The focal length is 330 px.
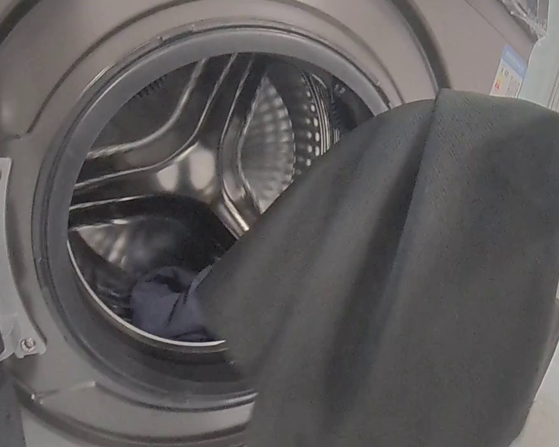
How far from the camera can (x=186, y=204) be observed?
530 mm

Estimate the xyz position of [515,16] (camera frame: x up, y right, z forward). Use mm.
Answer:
(246, 228, 283)

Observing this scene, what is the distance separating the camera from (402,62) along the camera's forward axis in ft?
0.889

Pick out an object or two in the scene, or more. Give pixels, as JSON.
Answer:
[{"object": "garment", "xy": [403, 317]}]

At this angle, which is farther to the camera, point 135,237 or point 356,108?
point 135,237

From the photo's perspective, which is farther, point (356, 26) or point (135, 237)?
point (135, 237)

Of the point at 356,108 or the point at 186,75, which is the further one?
the point at 186,75

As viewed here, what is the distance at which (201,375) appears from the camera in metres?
0.313

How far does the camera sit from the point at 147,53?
19.8 cm

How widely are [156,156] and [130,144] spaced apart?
0.039m

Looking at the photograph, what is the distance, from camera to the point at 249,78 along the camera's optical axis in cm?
51.5

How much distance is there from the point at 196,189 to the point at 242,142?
0.321ft

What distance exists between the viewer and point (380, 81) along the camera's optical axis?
10.61 inches

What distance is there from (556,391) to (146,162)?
120.1 centimetres

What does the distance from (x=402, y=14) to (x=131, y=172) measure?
15.33 inches

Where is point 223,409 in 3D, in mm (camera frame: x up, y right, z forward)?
(-176, -65, 305)

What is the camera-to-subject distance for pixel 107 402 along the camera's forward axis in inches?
9.92

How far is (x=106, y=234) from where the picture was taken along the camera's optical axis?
19.67 inches
